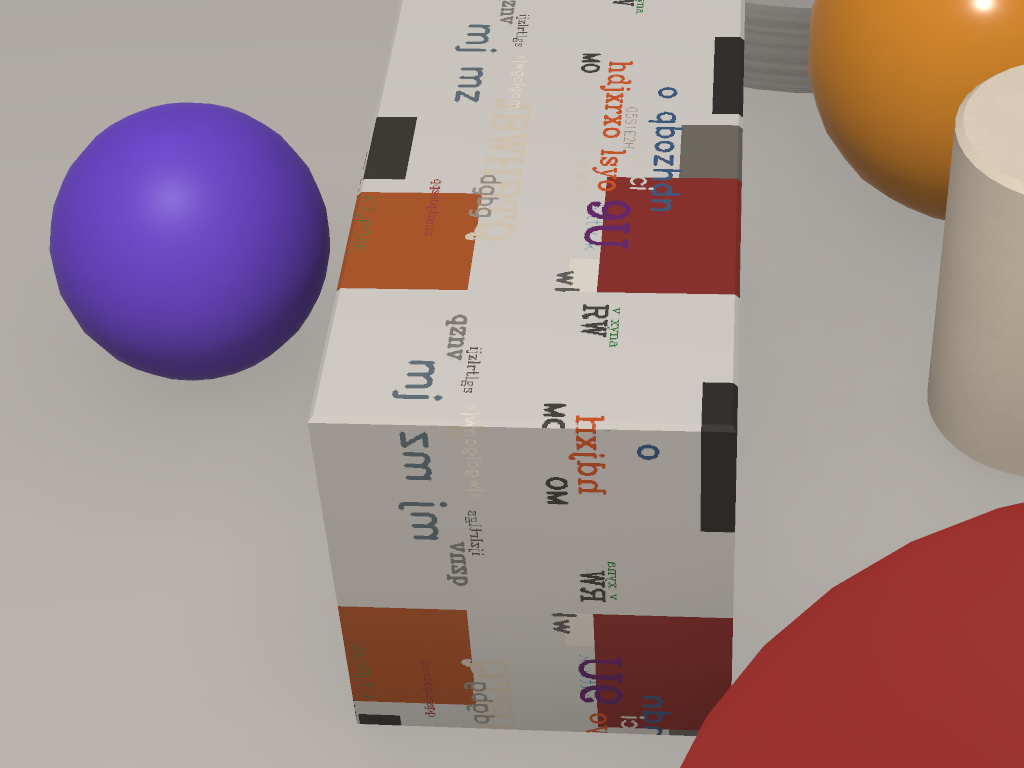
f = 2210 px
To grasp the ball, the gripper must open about 5.5 cm.
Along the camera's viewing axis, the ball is 42.5 cm out.
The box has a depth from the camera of 34.8 cm.
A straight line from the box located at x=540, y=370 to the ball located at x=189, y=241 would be 10.5 cm long.
